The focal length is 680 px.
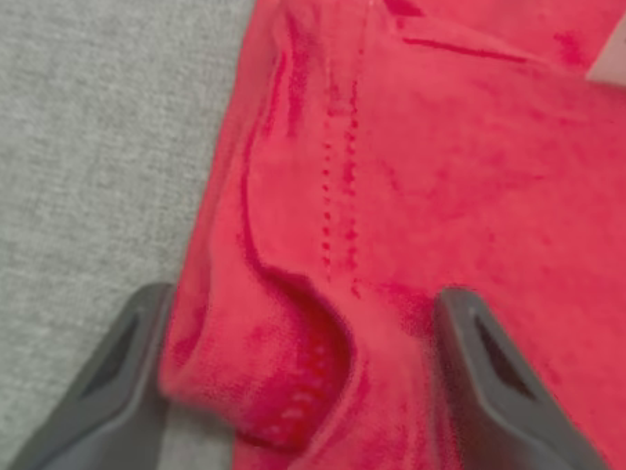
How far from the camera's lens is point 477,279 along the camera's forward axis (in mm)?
111

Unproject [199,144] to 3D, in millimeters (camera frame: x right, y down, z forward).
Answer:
(-20, -16, 122)

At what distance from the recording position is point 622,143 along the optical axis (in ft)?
0.442

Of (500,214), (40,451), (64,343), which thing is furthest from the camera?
(500,214)

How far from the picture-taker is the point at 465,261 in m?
0.113

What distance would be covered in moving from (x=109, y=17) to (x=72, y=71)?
0.019 meters

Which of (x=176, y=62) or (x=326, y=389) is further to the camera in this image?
(x=176, y=62)

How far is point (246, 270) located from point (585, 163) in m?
0.072

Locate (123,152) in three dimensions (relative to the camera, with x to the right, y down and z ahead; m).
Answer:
(-0.032, -0.014, 0.117)

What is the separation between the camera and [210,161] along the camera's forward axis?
0.392 ft

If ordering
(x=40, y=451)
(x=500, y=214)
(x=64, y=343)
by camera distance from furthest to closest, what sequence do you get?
(x=500, y=214)
(x=64, y=343)
(x=40, y=451)

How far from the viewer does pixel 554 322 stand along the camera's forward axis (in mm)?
108

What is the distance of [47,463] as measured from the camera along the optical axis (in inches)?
2.76

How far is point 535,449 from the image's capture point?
7.3 centimetres

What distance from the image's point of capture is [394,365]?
3.61 inches

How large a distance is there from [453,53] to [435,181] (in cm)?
3.7

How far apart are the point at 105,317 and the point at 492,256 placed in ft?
0.207

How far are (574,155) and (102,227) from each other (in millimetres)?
88

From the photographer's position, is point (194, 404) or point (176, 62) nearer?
point (194, 404)

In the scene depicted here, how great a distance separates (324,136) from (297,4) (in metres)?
0.033

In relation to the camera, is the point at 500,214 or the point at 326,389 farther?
the point at 500,214

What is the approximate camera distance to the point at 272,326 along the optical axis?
94 mm

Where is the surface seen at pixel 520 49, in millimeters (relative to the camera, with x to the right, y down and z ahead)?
(48, -43, 157)
